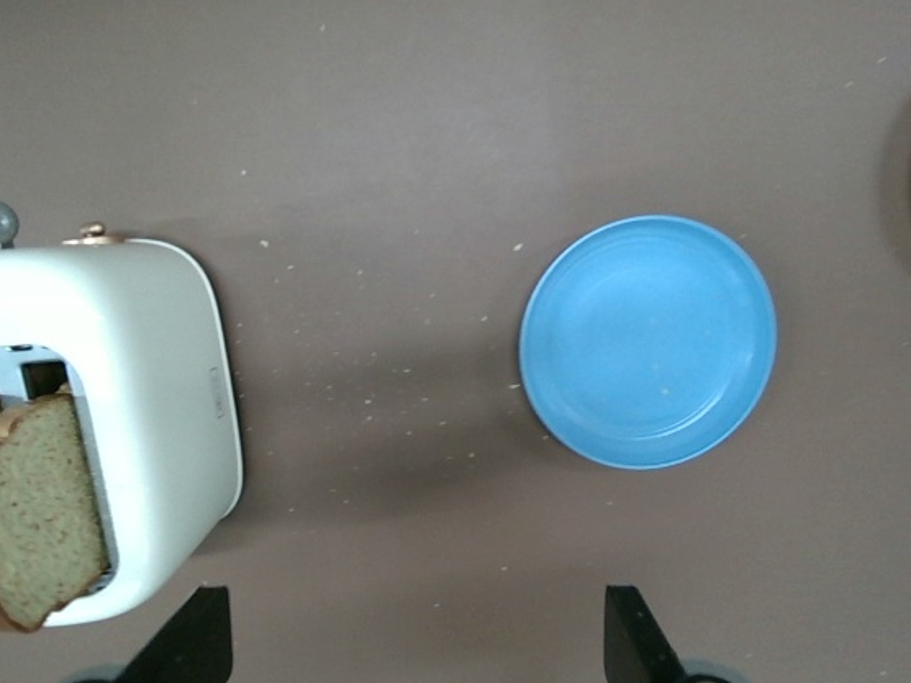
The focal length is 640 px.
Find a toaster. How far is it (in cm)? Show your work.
Location: (110, 315)
Edges: (53, 247), (123, 611)
Span in the image = √((123 − 53)² + (611 − 247)²) = 371 px
True span ≈ 21.3 cm
Distance from the camera = focal length × true span / span in the image = 640 × 21.3 / 371 = 36.7 cm
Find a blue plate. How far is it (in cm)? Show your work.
Location: (648, 336)
Edges: (520, 342), (775, 342)
Span in the image = 775 − 520 = 255 px
True span ≈ 19.9 cm
Distance from the camera = focal length × true span / span in the image = 640 × 19.9 / 255 = 49.9 cm
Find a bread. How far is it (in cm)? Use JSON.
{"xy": [15, 520], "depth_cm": 30.9}
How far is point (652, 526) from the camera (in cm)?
54.4
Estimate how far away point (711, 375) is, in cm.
51.1
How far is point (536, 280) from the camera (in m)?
0.501
